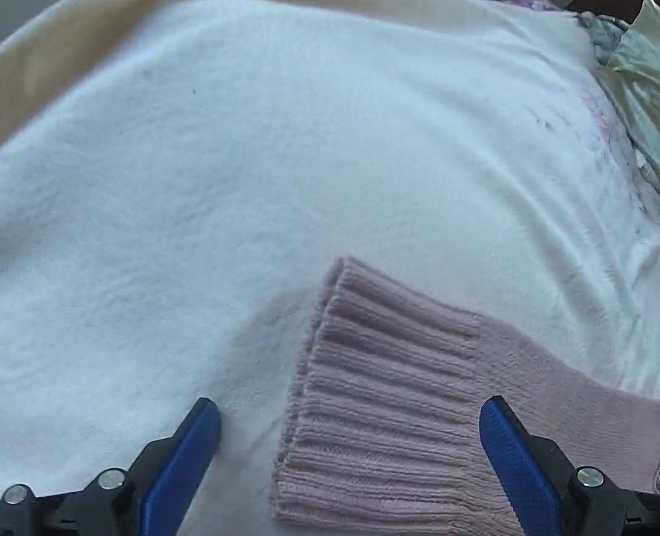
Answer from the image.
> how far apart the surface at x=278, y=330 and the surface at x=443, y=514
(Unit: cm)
8.6 cm.
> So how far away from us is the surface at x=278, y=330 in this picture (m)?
0.108 m.
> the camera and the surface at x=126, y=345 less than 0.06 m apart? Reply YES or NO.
NO.
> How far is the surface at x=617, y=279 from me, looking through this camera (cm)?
25.2 cm.
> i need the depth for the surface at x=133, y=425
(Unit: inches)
3.6 in.
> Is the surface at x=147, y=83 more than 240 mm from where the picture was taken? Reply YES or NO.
NO.
